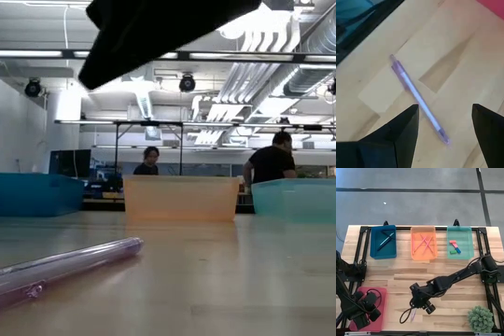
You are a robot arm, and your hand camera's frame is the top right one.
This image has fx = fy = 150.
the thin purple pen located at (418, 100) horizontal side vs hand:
left
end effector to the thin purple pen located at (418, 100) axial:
0.089 m
